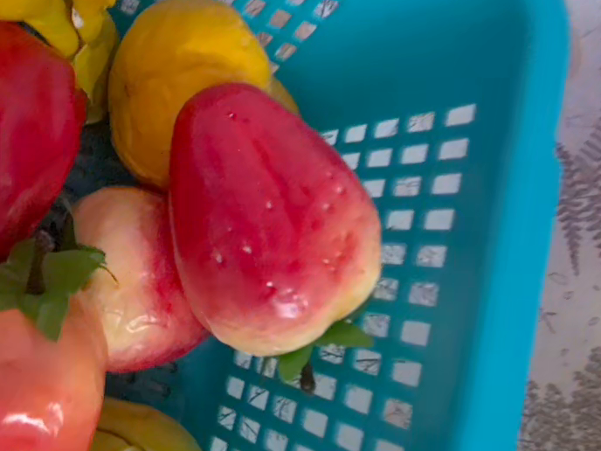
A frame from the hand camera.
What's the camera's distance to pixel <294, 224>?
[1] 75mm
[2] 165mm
[2]
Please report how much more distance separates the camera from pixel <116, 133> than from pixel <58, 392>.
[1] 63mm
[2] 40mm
[1]
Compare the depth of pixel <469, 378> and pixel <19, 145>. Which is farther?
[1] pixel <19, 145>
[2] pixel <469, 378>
[2]
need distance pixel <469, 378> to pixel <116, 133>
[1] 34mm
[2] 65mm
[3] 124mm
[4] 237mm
[3]
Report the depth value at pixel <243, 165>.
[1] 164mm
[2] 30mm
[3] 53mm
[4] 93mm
[1]
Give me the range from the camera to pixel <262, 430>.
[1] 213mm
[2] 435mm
[1]
